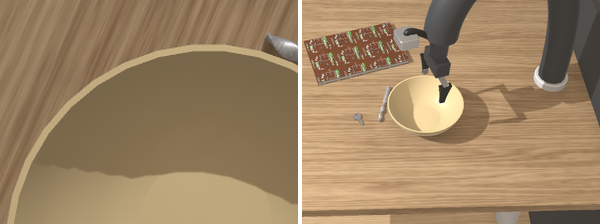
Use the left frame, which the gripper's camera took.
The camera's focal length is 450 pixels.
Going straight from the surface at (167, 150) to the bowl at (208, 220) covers 46 mm.
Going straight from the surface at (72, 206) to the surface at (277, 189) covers 113 mm.
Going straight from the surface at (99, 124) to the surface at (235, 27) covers 99 mm.
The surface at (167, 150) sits 259 mm from the camera.
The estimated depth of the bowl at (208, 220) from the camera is 257 mm.
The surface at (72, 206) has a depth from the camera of 241 mm.
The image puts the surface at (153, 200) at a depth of 261 mm.
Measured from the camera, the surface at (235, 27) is 265 mm away.
